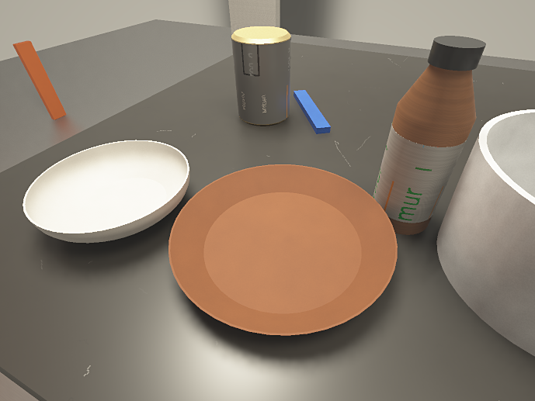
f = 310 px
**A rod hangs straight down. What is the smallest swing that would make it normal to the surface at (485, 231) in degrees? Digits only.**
88

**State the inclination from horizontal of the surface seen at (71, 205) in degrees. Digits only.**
25

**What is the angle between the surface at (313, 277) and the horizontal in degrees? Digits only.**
0

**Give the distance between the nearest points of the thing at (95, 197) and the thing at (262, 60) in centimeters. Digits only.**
13.3

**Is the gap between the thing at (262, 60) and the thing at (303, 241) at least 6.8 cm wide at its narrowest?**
Yes.

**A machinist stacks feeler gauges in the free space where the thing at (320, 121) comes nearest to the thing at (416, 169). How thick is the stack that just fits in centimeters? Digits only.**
13.8

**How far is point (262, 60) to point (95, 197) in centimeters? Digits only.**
23.8

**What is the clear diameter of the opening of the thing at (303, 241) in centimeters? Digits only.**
17.5

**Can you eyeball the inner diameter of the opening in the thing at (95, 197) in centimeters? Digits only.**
13.2

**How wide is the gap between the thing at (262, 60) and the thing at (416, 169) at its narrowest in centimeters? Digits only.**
18.6

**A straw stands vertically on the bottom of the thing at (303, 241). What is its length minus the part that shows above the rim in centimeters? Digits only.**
1.8

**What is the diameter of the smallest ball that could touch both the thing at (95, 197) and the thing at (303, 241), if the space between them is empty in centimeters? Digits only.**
0.6

